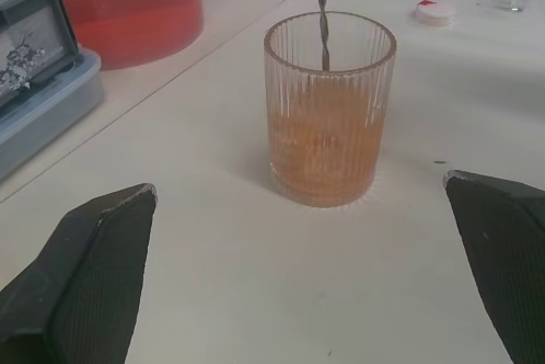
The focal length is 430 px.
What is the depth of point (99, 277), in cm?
6.9
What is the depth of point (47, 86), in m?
0.31
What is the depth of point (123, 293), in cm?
7.8
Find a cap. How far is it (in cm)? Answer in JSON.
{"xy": [433, 12], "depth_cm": 41.7}
